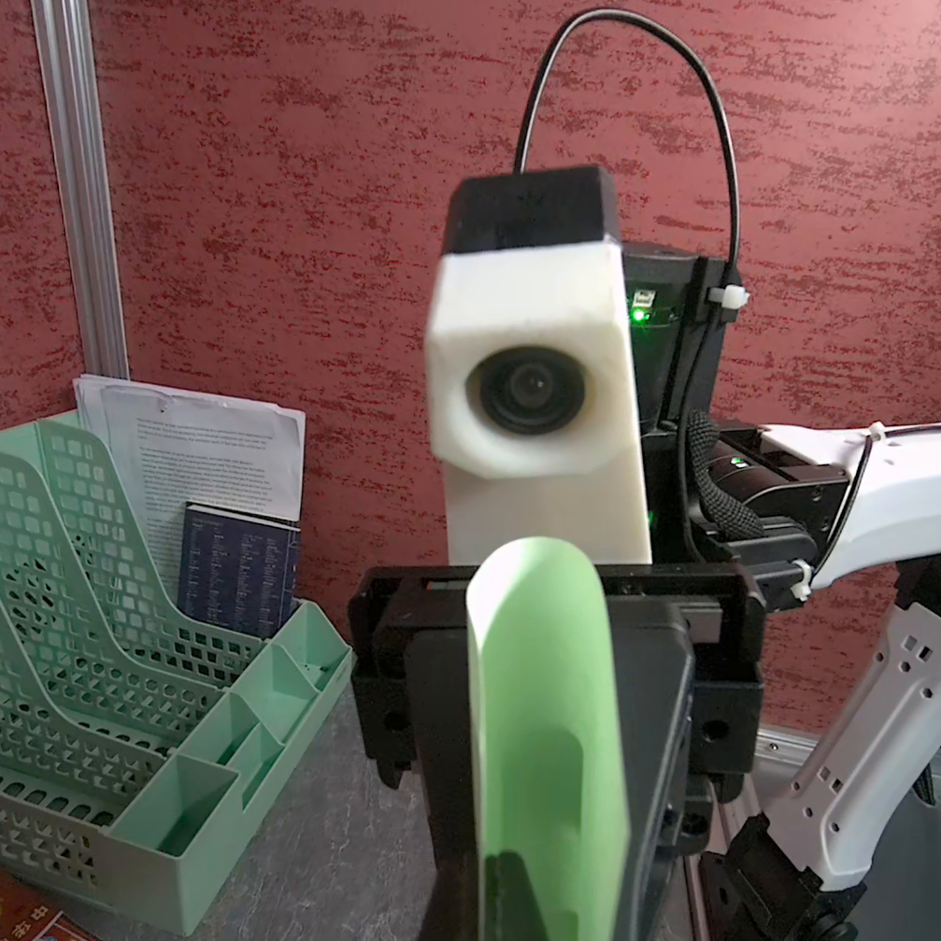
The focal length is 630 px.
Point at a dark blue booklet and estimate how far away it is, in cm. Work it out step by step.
Position in the image: (241, 551)
Endpoints: (232, 629), (243, 513)
Apparent size = √((243 - 232)² + (629 - 513)²) = 117 px
Actual size ≈ 12.8 cm
Distance = focal length × actual size / apparent size = 630 × 12.8 / 117 = 68.9 cm
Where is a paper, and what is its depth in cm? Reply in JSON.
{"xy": [217, 450], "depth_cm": 70.1}
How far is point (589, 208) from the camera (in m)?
0.110
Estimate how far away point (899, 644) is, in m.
0.417
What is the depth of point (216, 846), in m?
0.519
